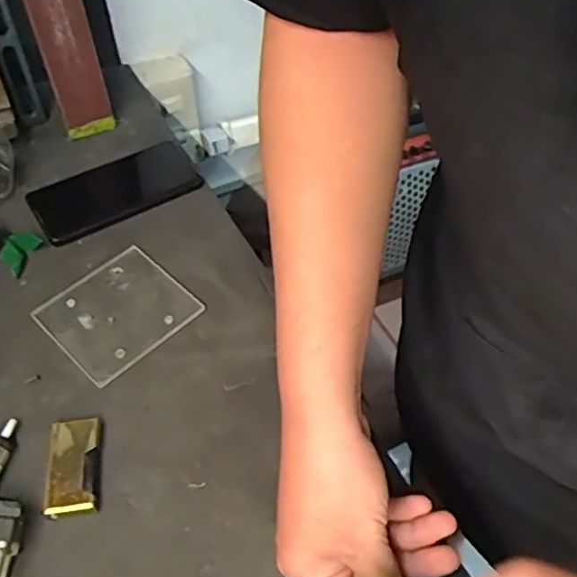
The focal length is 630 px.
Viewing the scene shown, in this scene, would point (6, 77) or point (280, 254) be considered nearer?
point (280, 254)

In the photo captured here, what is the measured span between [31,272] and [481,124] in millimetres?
451

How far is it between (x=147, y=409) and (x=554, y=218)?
0.345 meters

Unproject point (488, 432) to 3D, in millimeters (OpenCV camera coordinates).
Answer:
(180, 129, 571)

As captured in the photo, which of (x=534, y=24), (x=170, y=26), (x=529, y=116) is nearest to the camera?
(x=534, y=24)

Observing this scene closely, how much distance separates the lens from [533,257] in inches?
11.60

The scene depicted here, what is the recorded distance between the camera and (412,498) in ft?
1.390

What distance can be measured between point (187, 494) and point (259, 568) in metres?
0.074

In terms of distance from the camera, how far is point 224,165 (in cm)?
97.7

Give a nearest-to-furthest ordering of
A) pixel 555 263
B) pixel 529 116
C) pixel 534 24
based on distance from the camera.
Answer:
pixel 534 24, pixel 529 116, pixel 555 263

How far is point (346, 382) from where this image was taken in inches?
15.13

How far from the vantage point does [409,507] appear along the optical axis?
16.63 inches

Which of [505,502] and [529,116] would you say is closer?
[529,116]

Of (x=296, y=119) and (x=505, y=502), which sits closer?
(x=296, y=119)

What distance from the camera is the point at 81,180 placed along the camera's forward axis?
65.1 centimetres

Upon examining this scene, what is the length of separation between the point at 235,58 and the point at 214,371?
477 mm

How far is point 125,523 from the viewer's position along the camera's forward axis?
0.446 m

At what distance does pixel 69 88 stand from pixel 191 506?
17.18 inches

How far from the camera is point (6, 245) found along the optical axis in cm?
58.6

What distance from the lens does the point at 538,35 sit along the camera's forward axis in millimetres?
222

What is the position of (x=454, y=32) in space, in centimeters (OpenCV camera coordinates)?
(6.6, -10.2, 24.8)

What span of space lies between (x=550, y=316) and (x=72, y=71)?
0.529 m

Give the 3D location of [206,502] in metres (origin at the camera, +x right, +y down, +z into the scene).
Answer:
(-0.059, 0.153, 0.458)
